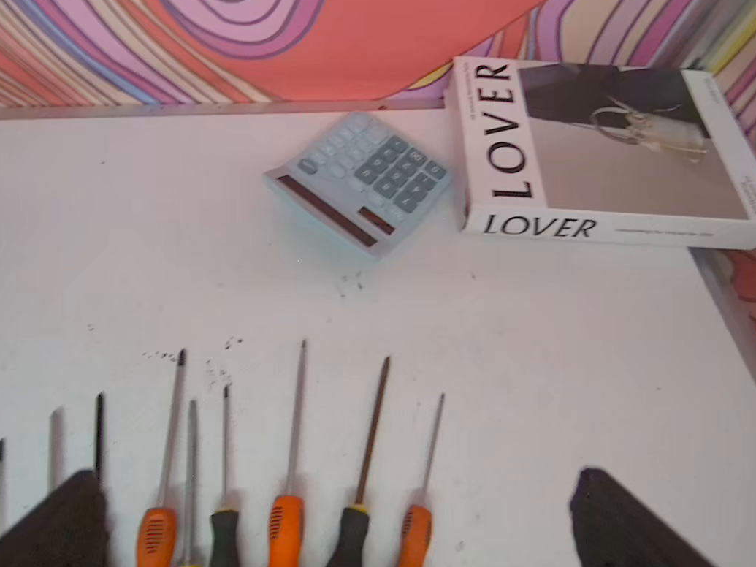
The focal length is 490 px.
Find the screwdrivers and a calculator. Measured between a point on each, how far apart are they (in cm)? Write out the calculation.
Screwdrivers: at (281, 562), depth ≈ 29.2 cm
Calculator: at (361, 183), depth ≈ 44.0 cm
Difference across the image ≈ 22.5 cm
Depth difference = 44.0 - 29.2 = 14.8 cm
Distance = sqrt(difference across the image^2 + depth difference^2) = sqrt(22.5^2 + 14.8^2) = 26.9 cm
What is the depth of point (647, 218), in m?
0.420
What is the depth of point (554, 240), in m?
0.447
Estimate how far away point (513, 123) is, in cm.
46.1
